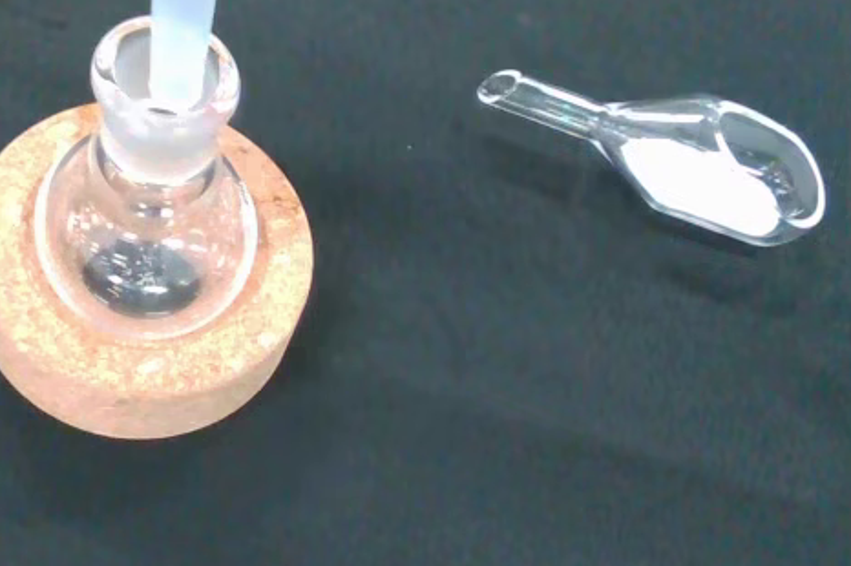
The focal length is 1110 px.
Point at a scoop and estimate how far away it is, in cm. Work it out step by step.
Pixel: (707, 161)
Edges: (486, 80), (823, 204)
Size in pixels = sqrt((823 - 486)^2 + (204 - 80)^2) = 359 px
True size: about 10.7 cm
Depth = focal length * true size / size in pixels = 1110 * 10.7 / 359 = 33.1 cm
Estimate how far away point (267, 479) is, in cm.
27.5
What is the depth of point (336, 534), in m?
0.274
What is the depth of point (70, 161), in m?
0.248
